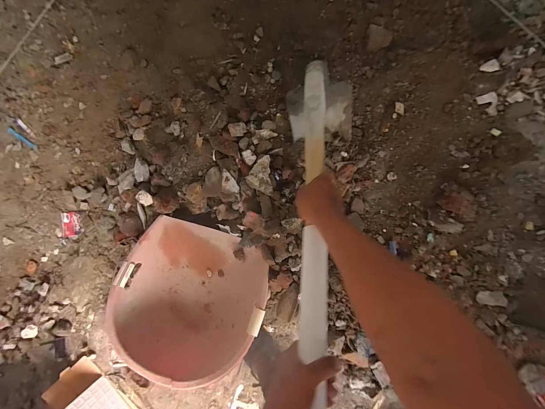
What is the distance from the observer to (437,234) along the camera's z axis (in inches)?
29.24

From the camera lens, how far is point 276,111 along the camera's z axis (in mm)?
829

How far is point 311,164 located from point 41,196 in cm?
108.0

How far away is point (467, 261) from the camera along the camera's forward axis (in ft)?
2.469

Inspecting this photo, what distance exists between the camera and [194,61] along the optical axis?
861 millimetres

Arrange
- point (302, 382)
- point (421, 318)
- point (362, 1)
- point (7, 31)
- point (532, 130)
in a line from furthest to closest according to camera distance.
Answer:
point (7, 31), point (362, 1), point (532, 130), point (302, 382), point (421, 318)

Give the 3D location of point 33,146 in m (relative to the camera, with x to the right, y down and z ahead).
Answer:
(-0.922, -0.223, 0.983)

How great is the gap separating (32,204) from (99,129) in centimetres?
39.7

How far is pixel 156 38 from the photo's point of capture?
2.905 ft

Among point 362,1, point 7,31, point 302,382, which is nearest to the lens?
point 302,382

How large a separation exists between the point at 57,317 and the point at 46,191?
0.472 metres

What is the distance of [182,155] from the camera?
82.6 centimetres

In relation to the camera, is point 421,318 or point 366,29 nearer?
point 421,318

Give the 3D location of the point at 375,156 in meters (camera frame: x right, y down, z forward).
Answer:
(0.314, -0.146, 0.774)

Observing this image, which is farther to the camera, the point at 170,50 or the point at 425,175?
the point at 170,50

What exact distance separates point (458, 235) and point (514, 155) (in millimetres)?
271

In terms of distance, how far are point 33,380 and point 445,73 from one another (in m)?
1.746

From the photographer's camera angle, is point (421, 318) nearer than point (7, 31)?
Yes

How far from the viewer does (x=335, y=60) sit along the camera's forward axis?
31.14 inches

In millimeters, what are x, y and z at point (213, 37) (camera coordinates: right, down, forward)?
(-197, -559, 852)

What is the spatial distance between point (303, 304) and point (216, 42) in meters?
0.861

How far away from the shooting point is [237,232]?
0.785 metres

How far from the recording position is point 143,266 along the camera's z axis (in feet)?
2.598
